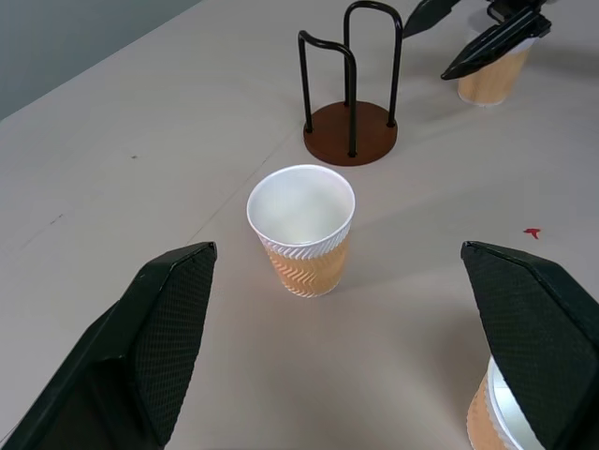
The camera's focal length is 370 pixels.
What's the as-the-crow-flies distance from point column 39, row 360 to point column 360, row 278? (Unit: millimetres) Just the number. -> 276
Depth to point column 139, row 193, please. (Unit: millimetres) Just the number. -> 408
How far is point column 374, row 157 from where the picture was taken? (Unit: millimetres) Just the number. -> 386
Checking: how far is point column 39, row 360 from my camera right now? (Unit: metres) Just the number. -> 0.303
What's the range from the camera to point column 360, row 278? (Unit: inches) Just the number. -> 12.2
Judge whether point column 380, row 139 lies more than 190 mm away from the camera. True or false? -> True
